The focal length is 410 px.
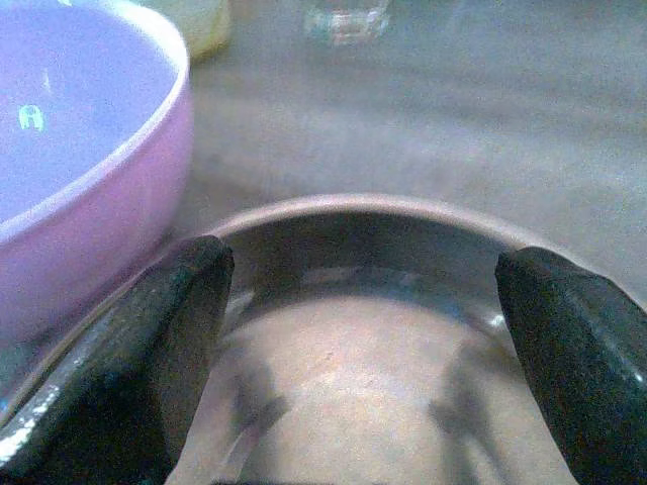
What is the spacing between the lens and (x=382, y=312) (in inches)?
4.82

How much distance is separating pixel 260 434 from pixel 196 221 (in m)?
0.074

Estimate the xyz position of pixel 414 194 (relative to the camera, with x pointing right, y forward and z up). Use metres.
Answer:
(0.035, 0.155, 0.016)

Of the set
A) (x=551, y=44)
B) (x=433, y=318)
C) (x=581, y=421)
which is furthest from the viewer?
(x=551, y=44)

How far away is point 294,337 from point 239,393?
0.070 ft

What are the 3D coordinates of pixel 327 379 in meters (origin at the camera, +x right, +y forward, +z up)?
(0.001, 0.112, -0.039)

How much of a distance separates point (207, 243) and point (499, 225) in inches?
3.80

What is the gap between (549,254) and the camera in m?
0.092

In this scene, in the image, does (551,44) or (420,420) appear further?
(551,44)

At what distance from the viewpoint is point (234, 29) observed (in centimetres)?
26.5

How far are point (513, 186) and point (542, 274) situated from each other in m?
0.089

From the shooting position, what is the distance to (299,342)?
119mm

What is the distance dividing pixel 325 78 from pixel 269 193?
0.095 metres

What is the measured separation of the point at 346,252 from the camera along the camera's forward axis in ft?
0.441

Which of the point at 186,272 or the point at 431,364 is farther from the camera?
the point at 431,364

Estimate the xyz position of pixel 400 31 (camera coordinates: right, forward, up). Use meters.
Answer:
(0.048, 0.255, 0.129)

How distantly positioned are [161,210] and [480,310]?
11.0 cm

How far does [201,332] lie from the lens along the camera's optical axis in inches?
2.96

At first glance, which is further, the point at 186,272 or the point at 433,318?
the point at 433,318

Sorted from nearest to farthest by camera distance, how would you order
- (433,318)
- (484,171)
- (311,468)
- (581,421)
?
(581,421) → (311,468) → (433,318) → (484,171)

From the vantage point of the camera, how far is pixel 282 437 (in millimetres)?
103

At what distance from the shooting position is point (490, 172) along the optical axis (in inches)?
6.45

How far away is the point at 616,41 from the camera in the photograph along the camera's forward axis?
0.237 m
